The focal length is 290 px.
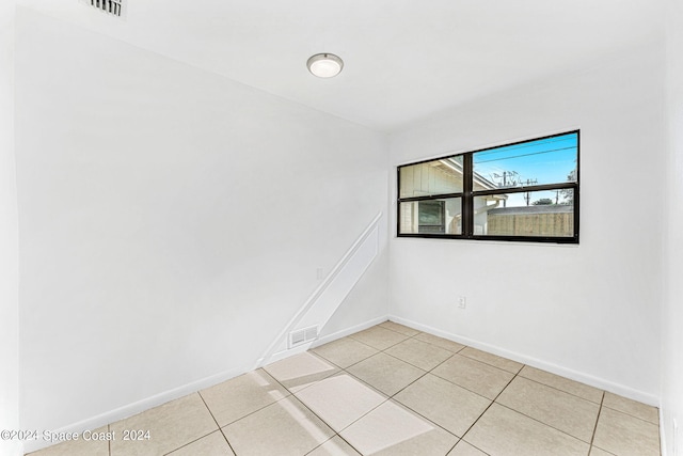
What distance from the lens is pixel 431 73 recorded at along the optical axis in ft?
7.79

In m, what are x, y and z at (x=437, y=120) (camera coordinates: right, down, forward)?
(1.09, -1.23, 3.31)

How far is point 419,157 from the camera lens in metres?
3.51

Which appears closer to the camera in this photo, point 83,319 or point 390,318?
point 83,319

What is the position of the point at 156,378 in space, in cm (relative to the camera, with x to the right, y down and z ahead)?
(-132, 107, 207)

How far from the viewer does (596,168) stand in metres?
2.26

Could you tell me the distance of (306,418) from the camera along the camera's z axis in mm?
1942

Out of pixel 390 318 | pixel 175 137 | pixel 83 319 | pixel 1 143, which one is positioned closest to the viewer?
pixel 1 143

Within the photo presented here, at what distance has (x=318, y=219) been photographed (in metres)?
3.06

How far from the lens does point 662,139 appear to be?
1.95 m

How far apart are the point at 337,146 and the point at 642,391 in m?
3.25

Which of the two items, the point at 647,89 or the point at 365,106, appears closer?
the point at 647,89

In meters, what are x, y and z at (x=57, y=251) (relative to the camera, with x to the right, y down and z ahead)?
(-1.68, 0.14, 1.71)

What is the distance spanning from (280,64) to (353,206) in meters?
1.69

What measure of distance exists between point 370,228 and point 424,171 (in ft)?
3.13

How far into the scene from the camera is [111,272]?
1.89 m

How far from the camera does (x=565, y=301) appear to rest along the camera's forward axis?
2.42 m

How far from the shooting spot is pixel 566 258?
2.42m

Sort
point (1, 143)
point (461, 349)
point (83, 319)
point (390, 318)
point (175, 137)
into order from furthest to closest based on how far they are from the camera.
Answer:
1. point (390, 318)
2. point (461, 349)
3. point (175, 137)
4. point (83, 319)
5. point (1, 143)

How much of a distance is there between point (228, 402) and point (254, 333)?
0.57 m

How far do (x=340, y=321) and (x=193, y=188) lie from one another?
2083 mm

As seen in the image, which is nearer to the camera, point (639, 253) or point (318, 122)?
point (639, 253)

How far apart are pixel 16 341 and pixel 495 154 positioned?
12.5 feet
